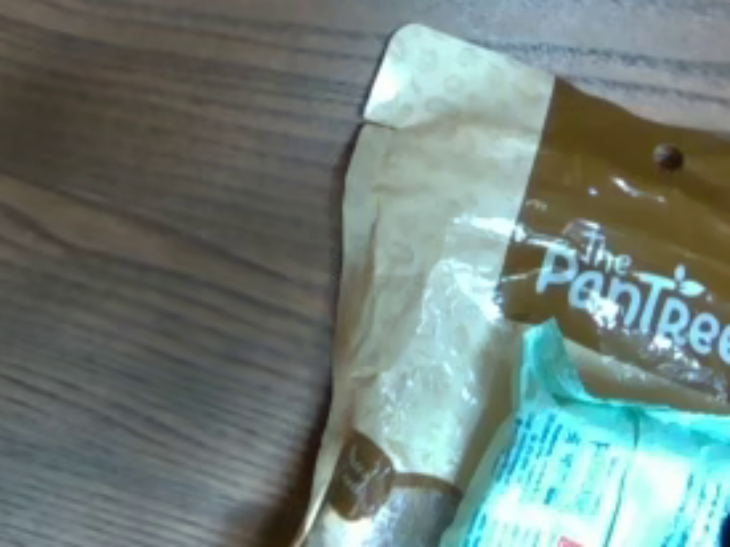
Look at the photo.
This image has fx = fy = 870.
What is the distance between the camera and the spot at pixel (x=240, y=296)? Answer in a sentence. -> The distance from the camera to the spot at pixel (x=240, y=296) is 9.3 inches.
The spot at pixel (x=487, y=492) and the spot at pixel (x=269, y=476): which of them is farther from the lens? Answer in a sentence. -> When the spot at pixel (x=487, y=492) and the spot at pixel (x=269, y=476) are compared by camera distance, the farther is the spot at pixel (x=269, y=476).
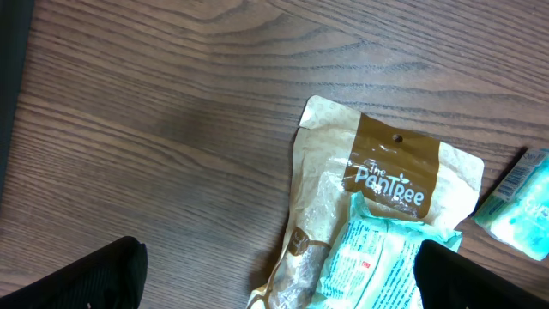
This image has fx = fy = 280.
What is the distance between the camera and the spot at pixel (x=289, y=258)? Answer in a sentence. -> The distance from the camera to the spot at pixel (x=289, y=258) is 8.7 inches.
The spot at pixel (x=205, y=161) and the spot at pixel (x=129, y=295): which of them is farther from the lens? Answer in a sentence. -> When the spot at pixel (x=205, y=161) and the spot at pixel (x=129, y=295) are compared by camera distance, the farther is the spot at pixel (x=205, y=161).
